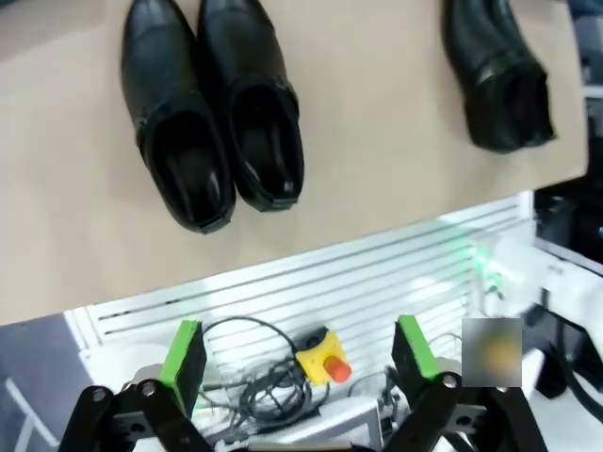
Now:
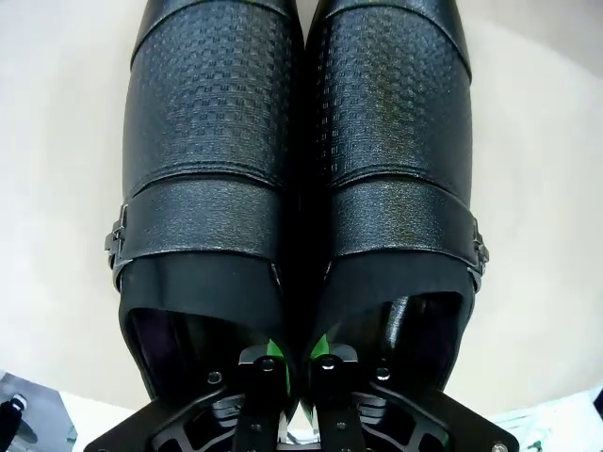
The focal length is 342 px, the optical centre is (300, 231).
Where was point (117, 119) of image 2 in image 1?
[115, 95]
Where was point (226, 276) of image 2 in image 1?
[188, 101]
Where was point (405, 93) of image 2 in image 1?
[237, 37]
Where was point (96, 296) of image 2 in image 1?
[117, 200]
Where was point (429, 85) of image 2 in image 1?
[247, 32]
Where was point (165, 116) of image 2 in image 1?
[151, 70]
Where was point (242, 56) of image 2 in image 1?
[174, 43]
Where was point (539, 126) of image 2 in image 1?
[330, 35]
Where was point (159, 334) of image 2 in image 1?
[166, 147]
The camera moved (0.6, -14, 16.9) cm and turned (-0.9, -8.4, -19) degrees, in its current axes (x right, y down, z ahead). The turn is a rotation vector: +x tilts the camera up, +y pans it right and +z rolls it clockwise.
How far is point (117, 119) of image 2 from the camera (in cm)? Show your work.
Same point in image 1: (115, 95)
Lens distortion: too large to triangulate
Depth ≈ 16.5 cm
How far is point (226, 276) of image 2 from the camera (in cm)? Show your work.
Same point in image 1: (188, 101)
Lens distortion: too large to triangulate
Depth ≈ 9.3 cm
